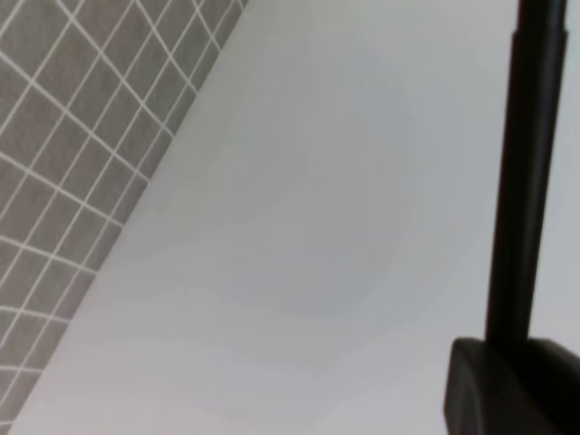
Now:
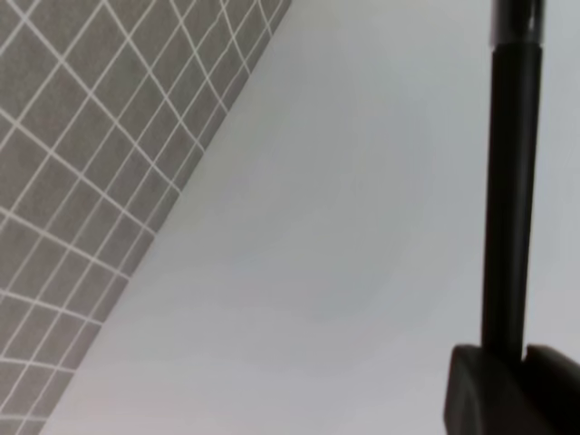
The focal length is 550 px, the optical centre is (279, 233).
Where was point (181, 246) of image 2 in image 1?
[178, 132]
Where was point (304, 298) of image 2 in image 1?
[307, 185]
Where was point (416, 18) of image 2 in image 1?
out of view
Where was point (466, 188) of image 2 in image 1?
[485, 66]
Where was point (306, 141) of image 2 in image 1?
[312, 16]
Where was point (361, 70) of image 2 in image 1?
out of view
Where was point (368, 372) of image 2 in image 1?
[373, 260]
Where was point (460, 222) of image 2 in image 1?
[477, 103]
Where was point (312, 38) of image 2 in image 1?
out of view
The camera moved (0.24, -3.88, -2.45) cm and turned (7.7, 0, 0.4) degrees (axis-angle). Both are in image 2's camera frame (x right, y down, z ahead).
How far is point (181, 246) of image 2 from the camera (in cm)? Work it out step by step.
Match in image 1: (178, 132)
Lens distortion: small
Corrected for the turn = (178, 132) rotated by (-7.7, 0, -0.4) degrees = (179, 208)
Parallax in y = 208 − 246 = -38 px
Pixels from centre = 208 − 233 = -25 px
Depth = (focal length × move down − pixels from centre × move ahead) ÷ parallax = (550 × (-3.88) − (-25) × (-2.45)) ÷ (-38) = (-2134 − 61.25) ÷ (-38) = -2195.25 ÷ (-38) = 57.8 cm
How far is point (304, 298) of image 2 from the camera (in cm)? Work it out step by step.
Match in image 1: (307, 185)
Lens distortion: small
Corrected for the turn = (307, 185) rotated by (-7.7, 0, -0.4) degrees = (307, 259)
Parallax in y = 259 − 298 = -39 px
Pixels from centre = 259 − 233 = 26 px
Depth = (focal length × move down − pixels from centre × move ahead) ÷ parallax = (550 × (-3.88) − 26 × (-2.45)) ÷ (-39) = (-2134 − (-63.7)) ÷ (-39) = -2070.3 ÷ (-39) = 53.1 cm
